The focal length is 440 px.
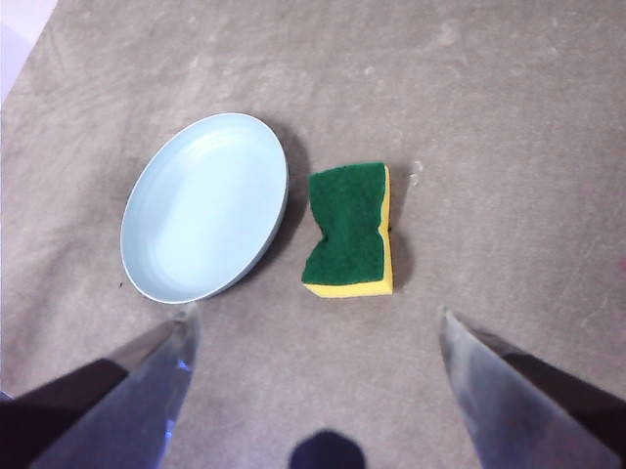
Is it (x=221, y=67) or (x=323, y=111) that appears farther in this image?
(x=221, y=67)

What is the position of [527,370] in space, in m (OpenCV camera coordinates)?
(0.042, 0.028, 0.090)

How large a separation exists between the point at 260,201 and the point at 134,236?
0.155 meters

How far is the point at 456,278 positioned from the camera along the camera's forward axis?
31.9 cm

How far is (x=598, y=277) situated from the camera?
0.917ft

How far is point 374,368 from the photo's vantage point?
0.323m

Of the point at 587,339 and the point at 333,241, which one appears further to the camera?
the point at 333,241

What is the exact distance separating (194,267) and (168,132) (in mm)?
195

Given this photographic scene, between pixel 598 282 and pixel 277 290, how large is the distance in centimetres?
23.8

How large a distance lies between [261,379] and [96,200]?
33.7cm

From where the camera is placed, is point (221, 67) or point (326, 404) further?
point (221, 67)

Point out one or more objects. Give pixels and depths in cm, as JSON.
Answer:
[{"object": "sponge", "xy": [351, 230], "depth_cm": 33.4}, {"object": "plate", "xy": [203, 220], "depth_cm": 44.7}]

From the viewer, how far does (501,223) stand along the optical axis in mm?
318

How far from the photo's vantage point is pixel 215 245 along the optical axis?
0.428m

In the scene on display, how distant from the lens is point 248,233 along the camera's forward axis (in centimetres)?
41.3

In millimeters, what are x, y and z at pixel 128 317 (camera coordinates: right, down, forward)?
(-197, 86, 453)

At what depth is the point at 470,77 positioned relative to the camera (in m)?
0.371

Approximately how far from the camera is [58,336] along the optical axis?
493 mm
